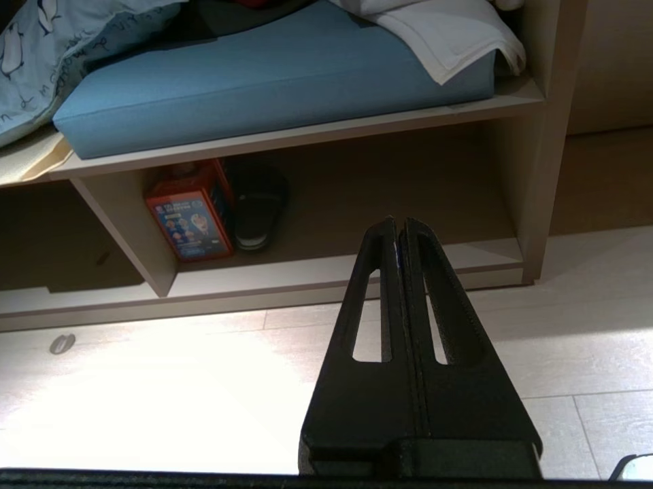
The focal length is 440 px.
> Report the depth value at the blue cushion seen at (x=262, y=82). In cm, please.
69.6 centimeters.
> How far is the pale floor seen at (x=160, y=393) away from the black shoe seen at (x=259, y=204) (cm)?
47.0 centimeters.
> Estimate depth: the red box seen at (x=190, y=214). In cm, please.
99.5 centimeters.
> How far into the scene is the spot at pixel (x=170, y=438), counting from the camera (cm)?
85.9 centimeters.
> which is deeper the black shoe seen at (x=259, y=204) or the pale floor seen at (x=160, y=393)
The black shoe.
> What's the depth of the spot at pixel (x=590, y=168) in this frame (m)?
1.096 meters.
